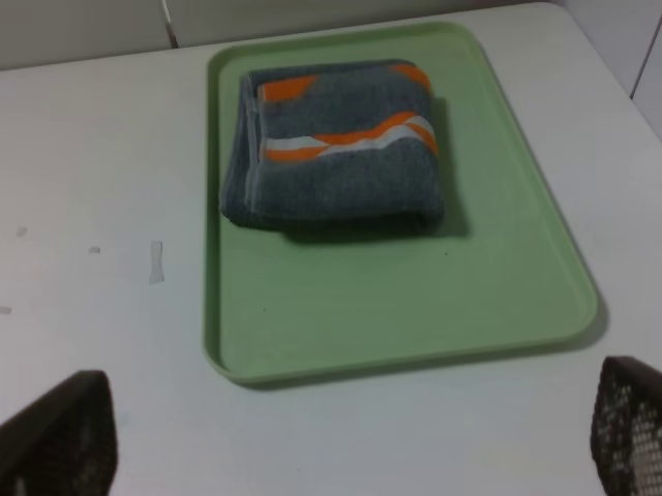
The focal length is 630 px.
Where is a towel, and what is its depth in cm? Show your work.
Position in the image: (250, 140)
Opposite edges: (233, 146), (437, 143)
Size in the image = √((437 - 233)² + (146 - 143)²) = 204 px
Real size ≈ 16.4 cm
Depth = focal length · real size / size in the image = 630 · 16.4 / 204 = 50.6 cm
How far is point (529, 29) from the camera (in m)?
0.642
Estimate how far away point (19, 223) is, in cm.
50.5
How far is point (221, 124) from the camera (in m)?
0.568
